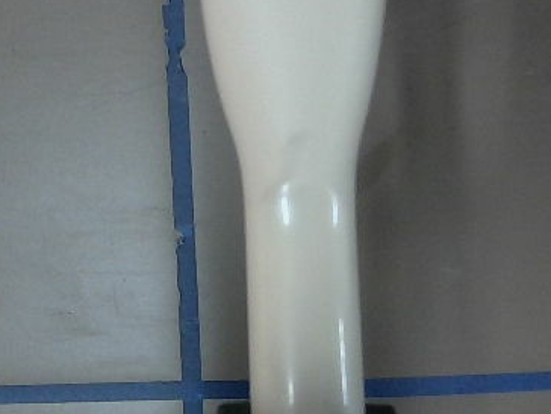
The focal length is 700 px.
I'd like the distance from the camera to the surface at (197, 341). (Unit: centimetres) A rough figure will do.
Answer:
36 centimetres from the camera.
I'd like the distance from the camera to the surface at (5, 58). (Unit: centimetres) A rough figure will do.
Answer:
34 centimetres from the camera.
I'd like the distance from the camera to the surface at (167, 59). (Unit: centimetres) A rough figure will do.
Answer:
34 centimetres from the camera.
I'd like the distance from the camera to the surface at (391, 40). (Unit: centimetres) A rough figure will do.
Answer:
33 centimetres from the camera.
I'd like the distance from the camera to the surface at (318, 388). (Unit: centimetres) A rough figure will do.
Answer:
15 centimetres from the camera.
I'd like the distance from the camera to the surface at (507, 50). (Unit: centimetres) A rough figure will do.
Answer:
33 centimetres from the camera.
From the viewpoint of this shot, is the surface at (445, 410) under 20 centimetres away?
Answer:
No
